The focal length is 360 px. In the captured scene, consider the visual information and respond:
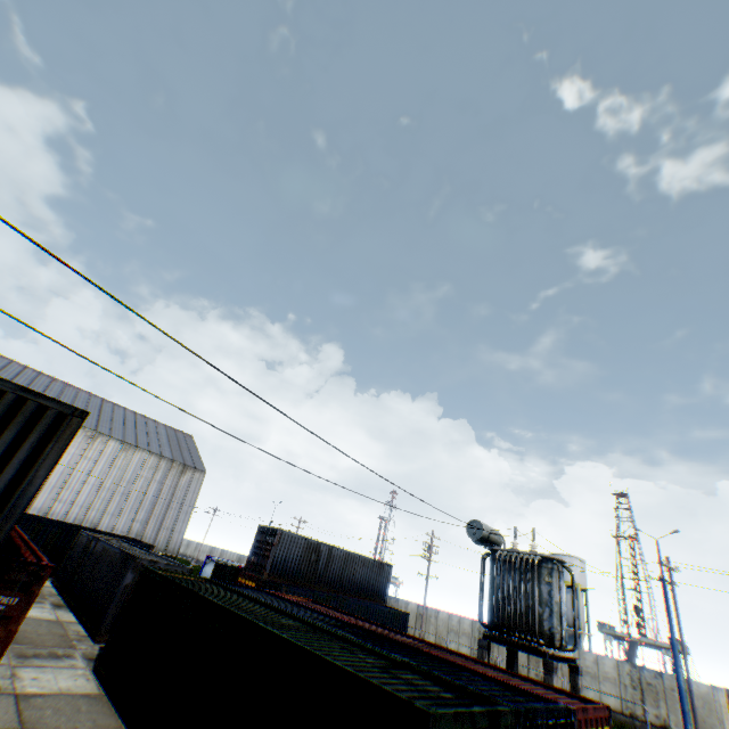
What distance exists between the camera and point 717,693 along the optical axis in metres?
21.8

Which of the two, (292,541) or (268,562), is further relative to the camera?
(292,541)

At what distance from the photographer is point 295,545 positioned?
82.2 ft

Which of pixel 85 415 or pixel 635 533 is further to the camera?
pixel 635 533

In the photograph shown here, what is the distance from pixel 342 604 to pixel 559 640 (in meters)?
15.7

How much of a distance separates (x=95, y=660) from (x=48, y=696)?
3542 mm

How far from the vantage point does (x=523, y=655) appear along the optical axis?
95.0ft

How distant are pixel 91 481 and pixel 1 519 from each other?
124 ft

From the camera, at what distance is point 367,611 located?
82.3ft

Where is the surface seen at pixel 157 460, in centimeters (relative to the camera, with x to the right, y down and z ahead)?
(-2405, 1120, 4241)

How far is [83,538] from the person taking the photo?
22.4 meters

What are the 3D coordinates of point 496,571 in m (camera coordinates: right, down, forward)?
(4.86, 7.64, 13.48)

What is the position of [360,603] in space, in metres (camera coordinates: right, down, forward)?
(-0.27, 16.23, 24.80)

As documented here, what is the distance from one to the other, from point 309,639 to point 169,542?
4015 centimetres

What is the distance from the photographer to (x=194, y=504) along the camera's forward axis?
43.5m

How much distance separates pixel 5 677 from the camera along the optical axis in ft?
31.8

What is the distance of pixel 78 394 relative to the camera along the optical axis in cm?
4547

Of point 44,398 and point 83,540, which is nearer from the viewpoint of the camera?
point 44,398

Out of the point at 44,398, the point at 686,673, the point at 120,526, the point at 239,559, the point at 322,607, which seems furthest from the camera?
the point at 239,559

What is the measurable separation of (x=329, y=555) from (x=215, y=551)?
51.5 meters

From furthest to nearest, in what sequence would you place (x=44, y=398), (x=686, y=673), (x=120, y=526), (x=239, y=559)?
(x=239, y=559)
(x=120, y=526)
(x=686, y=673)
(x=44, y=398)

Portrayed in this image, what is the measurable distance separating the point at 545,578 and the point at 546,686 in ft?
11.4

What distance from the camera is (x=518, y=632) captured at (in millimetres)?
12148
